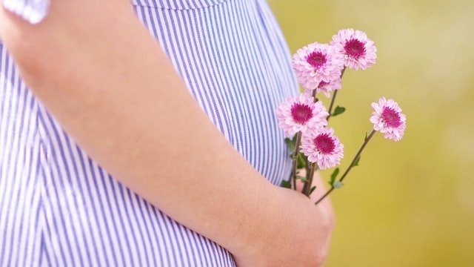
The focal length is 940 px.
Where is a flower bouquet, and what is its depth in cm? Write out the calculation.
Location: (316, 116)
Endpoints: (307, 195), (349, 29)
Apparent size = √((349 − 307)² + (195 − 29)²) = 171 px
True size ≈ 14.8 cm
Distance = focal length × true size ÷ apparent size = 940 × 14.8 ÷ 171 = 81.4 cm
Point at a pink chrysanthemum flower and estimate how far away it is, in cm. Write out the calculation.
Location: (301, 114)
Endpoints: (277, 116), (326, 112)
Apparent size = √((326 − 277)² + (116 − 112)²) = 49 px
True size ≈ 4.3 cm
Distance = focal length × true size ÷ apparent size = 940 × 4.3 ÷ 49 = 82.5 cm
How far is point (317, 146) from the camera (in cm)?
82.0
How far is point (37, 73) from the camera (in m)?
0.676
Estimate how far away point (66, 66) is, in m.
0.677
